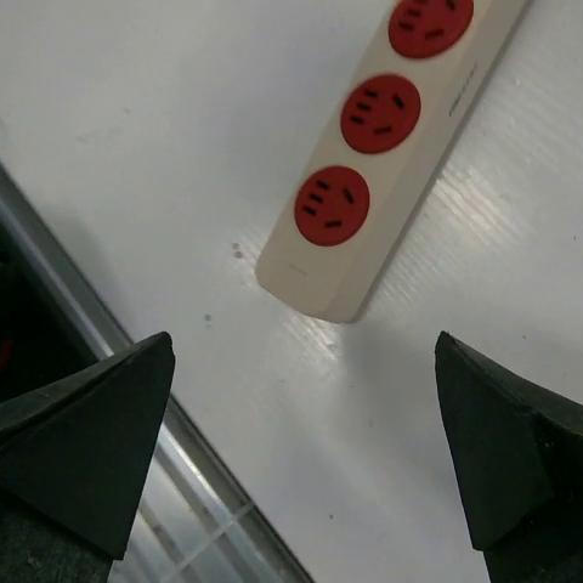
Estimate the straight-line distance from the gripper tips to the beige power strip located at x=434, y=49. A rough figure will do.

Around 14 centimetres.

